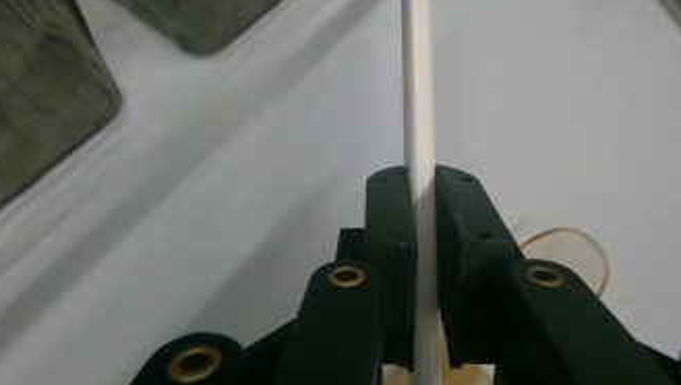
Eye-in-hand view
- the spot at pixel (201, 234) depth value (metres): 0.141
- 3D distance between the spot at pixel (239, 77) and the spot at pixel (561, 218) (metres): 0.128
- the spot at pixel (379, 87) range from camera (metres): 0.171
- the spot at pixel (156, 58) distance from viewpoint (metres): 0.164
